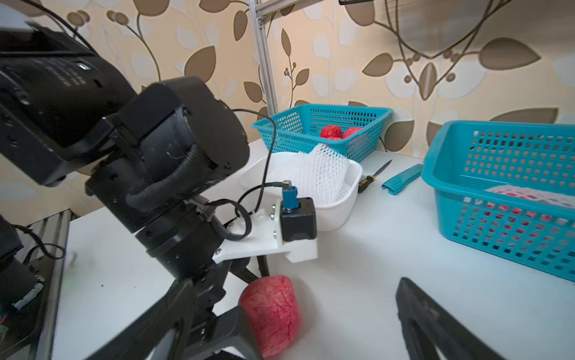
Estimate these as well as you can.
Along the tool's pointing axis, how far past the tip is the sixth apple at (270, 314) in centimetres?

6.3 cm

I'm trying to aim at the sixth apple at (270, 314) — tell me the sideways and up/down shift. Answer in centimetres.

2.3 cm left / 12.2 cm down

